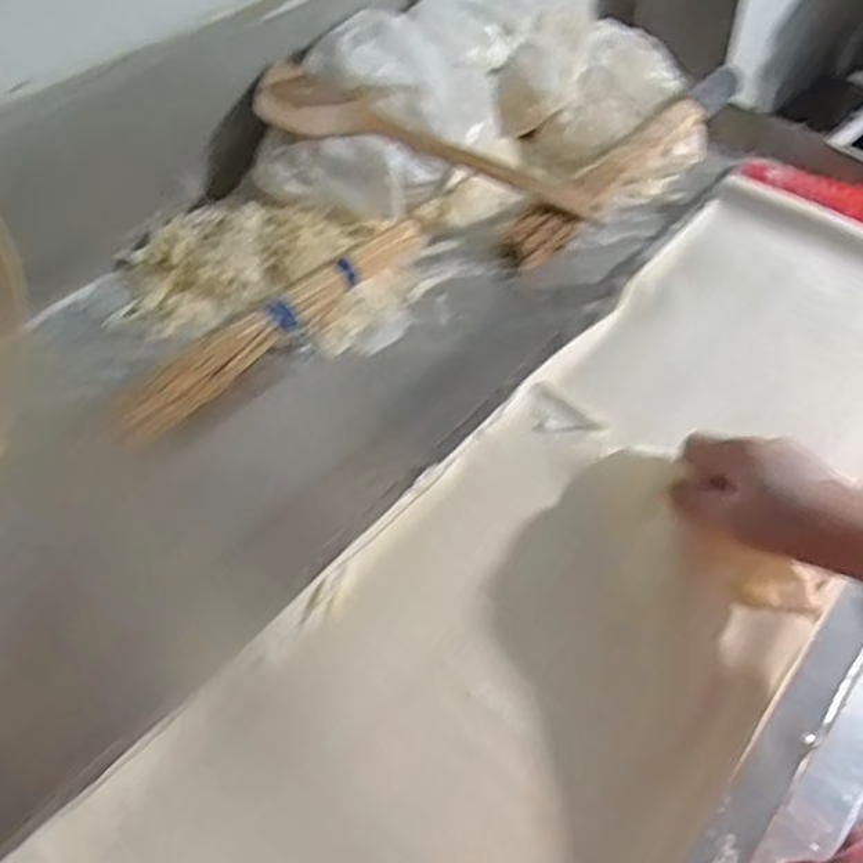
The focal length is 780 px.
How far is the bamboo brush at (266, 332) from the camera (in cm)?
73.0
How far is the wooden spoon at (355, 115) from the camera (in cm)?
81.1
